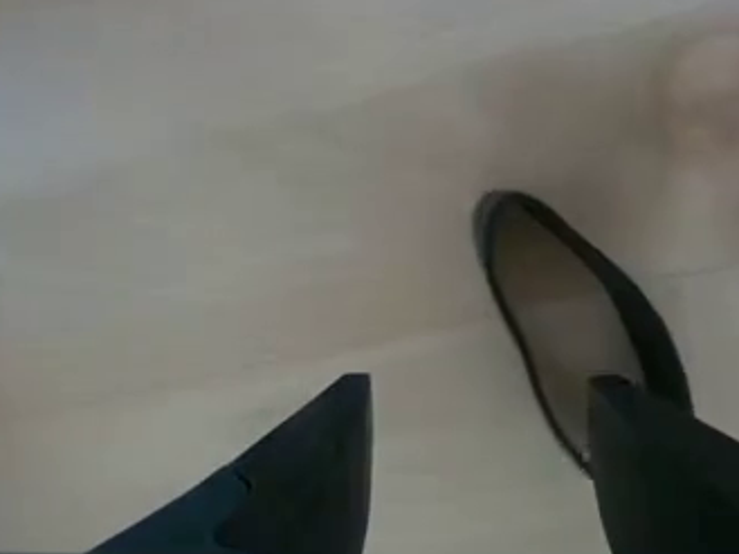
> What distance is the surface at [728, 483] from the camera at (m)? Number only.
0.069
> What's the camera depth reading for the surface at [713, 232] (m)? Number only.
0.134
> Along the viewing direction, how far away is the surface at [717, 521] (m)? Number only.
0.067
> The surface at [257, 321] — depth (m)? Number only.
0.153
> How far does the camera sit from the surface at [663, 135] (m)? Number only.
0.132
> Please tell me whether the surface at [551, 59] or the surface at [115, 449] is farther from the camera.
surface at [115, 449]
